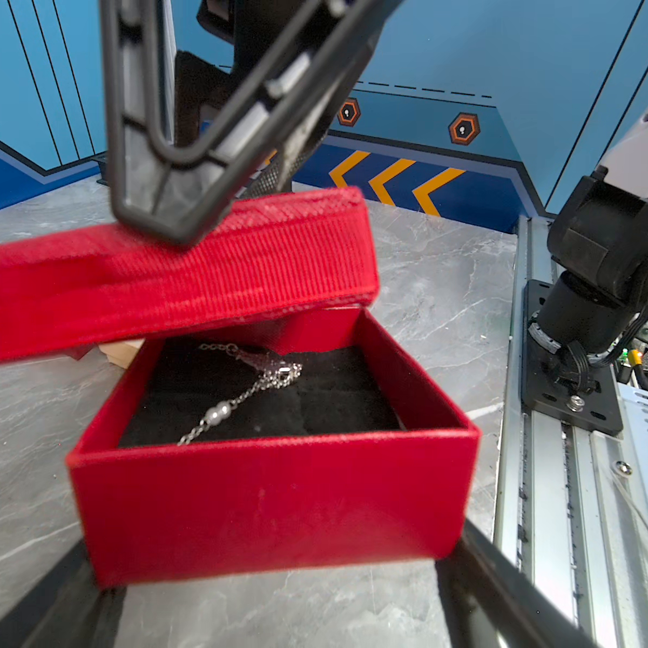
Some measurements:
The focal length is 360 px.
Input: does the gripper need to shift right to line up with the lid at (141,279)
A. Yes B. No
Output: B
